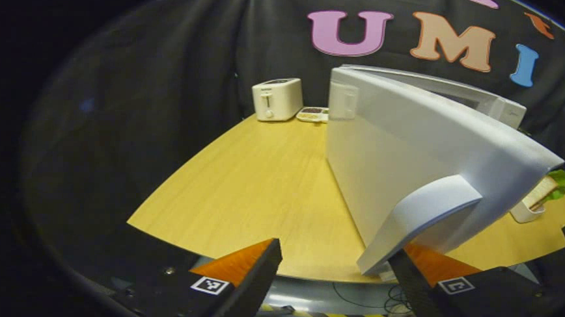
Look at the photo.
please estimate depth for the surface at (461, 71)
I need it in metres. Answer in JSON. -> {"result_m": 0.517}
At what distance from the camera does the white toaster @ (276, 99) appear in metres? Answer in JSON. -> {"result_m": 0.658}
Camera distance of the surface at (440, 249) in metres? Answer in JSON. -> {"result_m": 0.101}
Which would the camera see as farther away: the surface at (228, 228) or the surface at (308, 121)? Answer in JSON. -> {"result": "surface at (308, 121)"}
